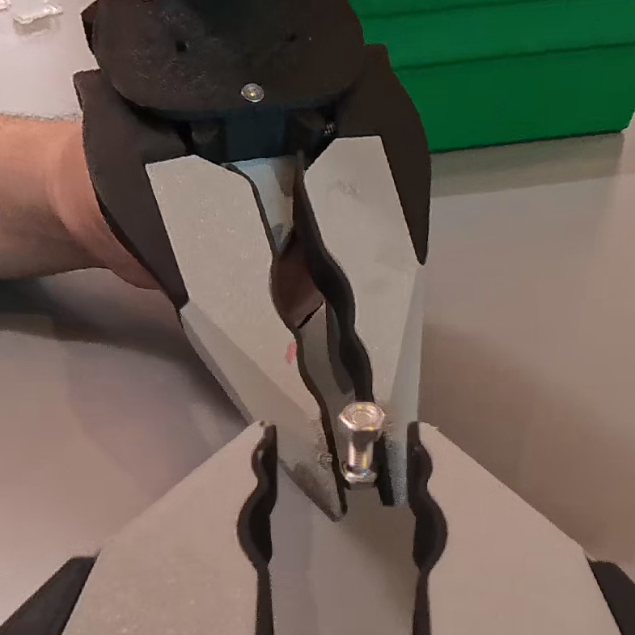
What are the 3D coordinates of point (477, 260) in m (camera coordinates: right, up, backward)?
(0.083, 0.024, -0.350)

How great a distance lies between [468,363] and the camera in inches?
11.53

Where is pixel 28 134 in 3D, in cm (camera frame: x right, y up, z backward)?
(-11.6, 6.7, -29.9)

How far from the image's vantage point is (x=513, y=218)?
376 millimetres

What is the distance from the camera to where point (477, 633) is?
7.3 cm

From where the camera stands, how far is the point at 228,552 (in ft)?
0.294

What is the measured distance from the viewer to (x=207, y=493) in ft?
0.345

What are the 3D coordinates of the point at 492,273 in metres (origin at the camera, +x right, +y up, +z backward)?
(0.089, 0.018, -0.341)

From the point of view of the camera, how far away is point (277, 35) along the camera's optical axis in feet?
0.681

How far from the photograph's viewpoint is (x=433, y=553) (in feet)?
0.317

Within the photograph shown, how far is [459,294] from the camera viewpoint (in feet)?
1.080

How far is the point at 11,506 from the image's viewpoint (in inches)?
9.74
